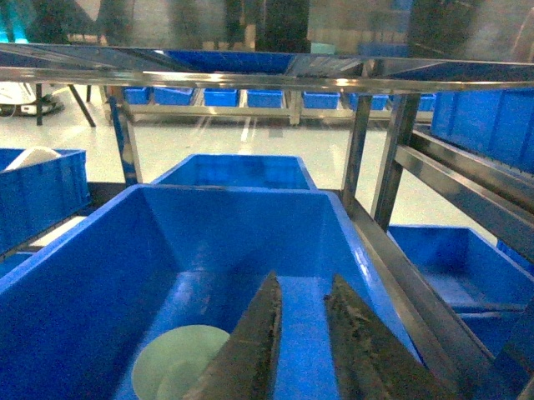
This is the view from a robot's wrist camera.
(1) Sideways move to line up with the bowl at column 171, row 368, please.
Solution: 141mm to the left.
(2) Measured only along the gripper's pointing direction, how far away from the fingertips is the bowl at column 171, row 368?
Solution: 179mm.
